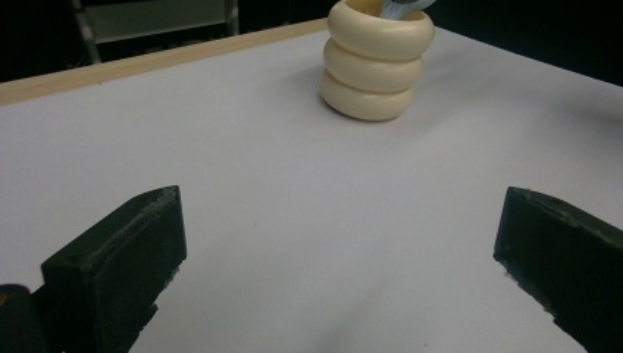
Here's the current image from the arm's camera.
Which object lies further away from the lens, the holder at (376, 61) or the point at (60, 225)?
The holder at (376, 61)

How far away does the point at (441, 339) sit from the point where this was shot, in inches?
7.0 in

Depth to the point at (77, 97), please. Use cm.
30.9 cm

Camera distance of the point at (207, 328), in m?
0.168 m

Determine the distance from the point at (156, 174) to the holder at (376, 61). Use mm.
213 mm

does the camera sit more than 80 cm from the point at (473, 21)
No

